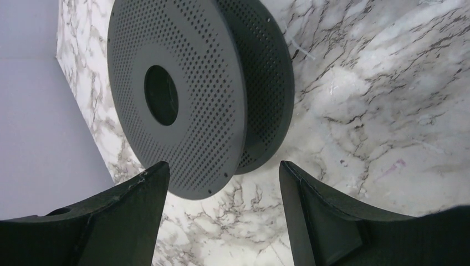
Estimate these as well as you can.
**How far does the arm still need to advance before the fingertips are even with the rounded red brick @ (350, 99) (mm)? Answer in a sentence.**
No rounded red brick in view, so I can't say.

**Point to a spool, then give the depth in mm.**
(178, 94), 195mm

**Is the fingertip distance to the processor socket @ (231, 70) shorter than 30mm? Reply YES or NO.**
This photo doesn't show any processor socket.

